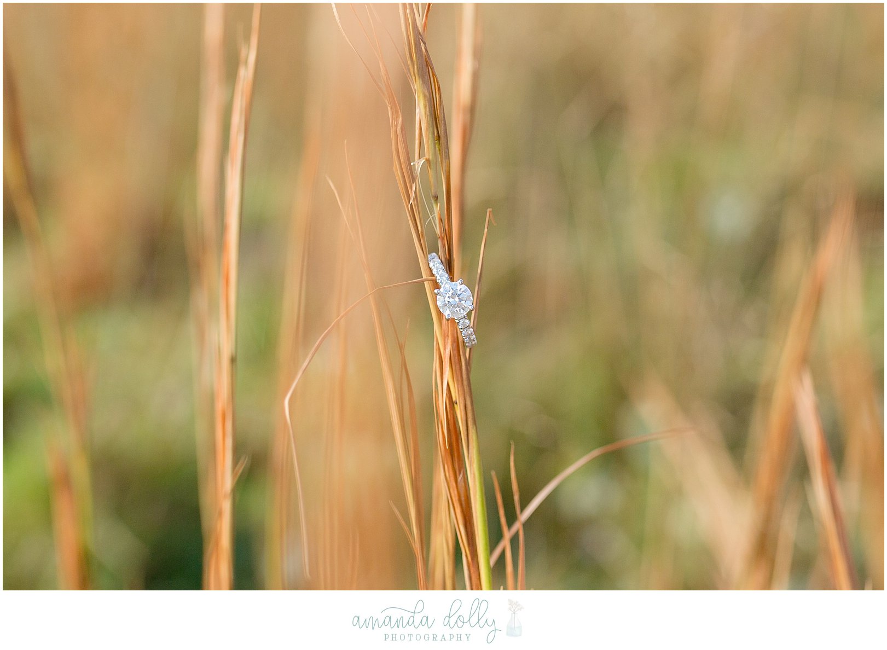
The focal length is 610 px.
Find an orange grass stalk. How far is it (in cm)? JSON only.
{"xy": [228, 319], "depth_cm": 13.8}
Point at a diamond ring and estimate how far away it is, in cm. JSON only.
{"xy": [453, 300], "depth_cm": 11.8}
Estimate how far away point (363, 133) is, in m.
0.165
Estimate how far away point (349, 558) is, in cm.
15.6
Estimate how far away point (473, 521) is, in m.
0.121
